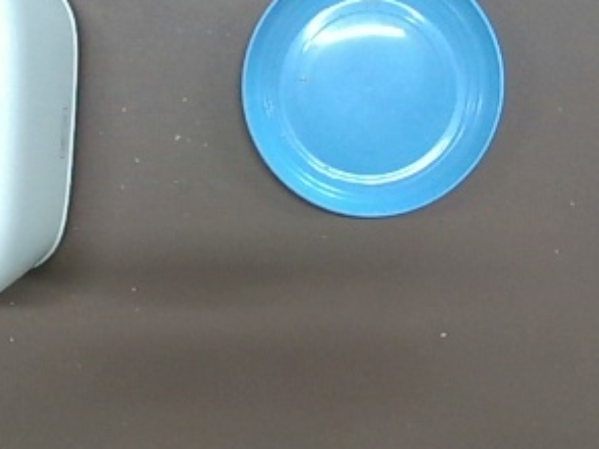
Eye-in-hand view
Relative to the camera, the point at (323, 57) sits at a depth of 0.603 m.
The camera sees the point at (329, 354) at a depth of 0.656 m.
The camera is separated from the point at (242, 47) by 0.606 m.
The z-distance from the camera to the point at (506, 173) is 0.637 m.
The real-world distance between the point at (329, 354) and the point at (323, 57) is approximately 0.241 m.
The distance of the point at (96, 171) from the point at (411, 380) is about 0.310 m.
